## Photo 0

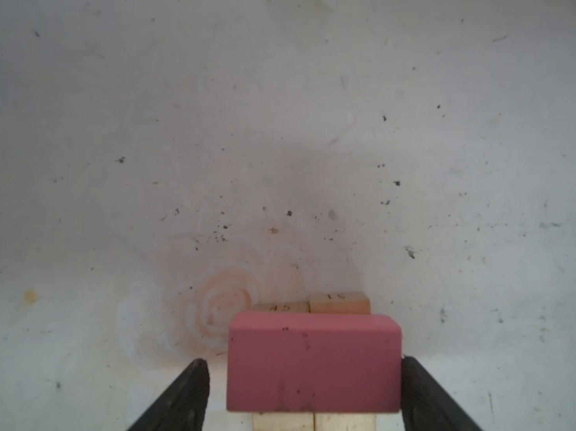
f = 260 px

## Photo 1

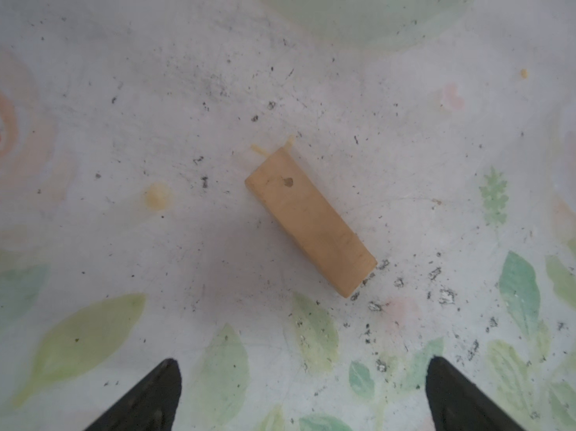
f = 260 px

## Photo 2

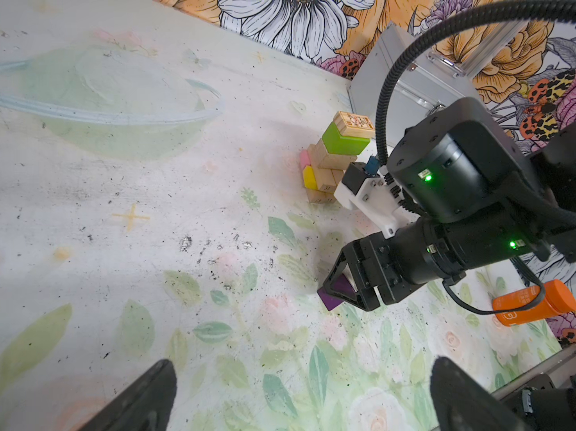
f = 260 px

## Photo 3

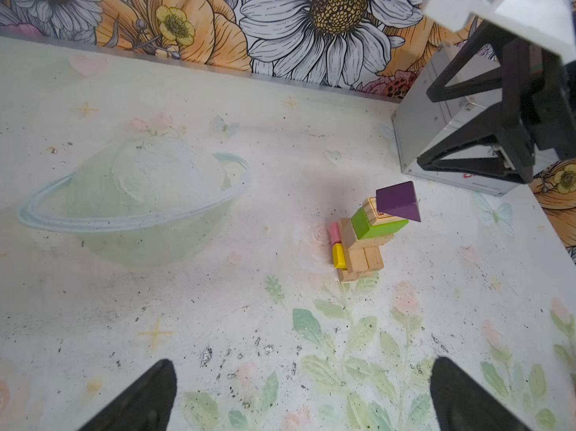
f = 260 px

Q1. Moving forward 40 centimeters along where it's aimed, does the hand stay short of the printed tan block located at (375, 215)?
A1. no

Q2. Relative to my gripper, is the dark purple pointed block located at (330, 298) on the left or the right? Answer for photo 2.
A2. right

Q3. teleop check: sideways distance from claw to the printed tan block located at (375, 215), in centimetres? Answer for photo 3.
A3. right: 8.2

